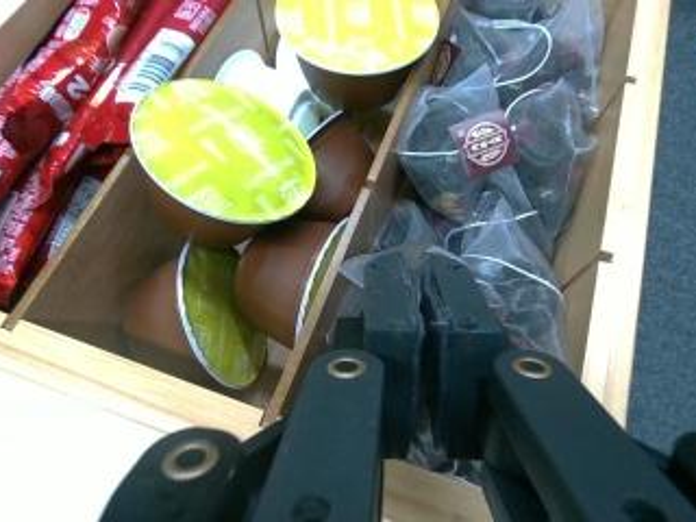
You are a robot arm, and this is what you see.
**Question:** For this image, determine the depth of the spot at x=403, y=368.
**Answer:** 8 cm

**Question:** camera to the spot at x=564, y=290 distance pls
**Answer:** 14 cm

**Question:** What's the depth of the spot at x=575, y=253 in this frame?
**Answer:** 14 cm

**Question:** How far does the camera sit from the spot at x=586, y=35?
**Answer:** 18 cm

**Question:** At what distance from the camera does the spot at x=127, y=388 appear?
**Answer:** 11 cm

